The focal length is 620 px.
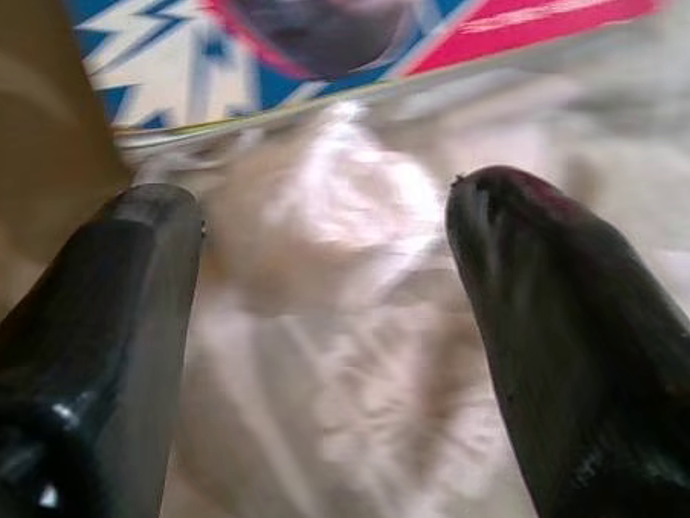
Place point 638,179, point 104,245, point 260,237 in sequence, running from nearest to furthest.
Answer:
point 104,245, point 260,237, point 638,179

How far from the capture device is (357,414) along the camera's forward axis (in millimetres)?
146

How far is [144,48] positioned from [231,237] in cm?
4.2

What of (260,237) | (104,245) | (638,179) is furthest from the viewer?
(638,179)

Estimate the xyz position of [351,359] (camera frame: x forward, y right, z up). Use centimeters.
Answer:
(14.5, 0.1, -2.4)

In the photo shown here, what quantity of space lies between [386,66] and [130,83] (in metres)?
0.054

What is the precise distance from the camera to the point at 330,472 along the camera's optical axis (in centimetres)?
14.5

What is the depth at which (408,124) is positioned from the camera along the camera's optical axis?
148 mm

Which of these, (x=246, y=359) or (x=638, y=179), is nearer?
(x=246, y=359)

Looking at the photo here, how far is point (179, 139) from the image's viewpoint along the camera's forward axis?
12.2cm

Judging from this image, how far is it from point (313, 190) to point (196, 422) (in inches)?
2.47

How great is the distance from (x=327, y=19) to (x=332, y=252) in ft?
0.166

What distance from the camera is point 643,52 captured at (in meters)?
0.169

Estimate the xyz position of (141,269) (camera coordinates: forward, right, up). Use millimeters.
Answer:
(66, -22, -1)

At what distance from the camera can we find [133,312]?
0.201ft

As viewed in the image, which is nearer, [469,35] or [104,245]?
[104,245]

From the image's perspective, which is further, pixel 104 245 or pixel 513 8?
pixel 513 8

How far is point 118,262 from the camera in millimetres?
66

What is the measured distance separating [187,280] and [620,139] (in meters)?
0.129

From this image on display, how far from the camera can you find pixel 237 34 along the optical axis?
127mm

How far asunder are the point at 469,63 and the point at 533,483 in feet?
0.334

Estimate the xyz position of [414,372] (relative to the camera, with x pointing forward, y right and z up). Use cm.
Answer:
(14.8, 1.7, -2.8)

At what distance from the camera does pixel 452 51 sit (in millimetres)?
141
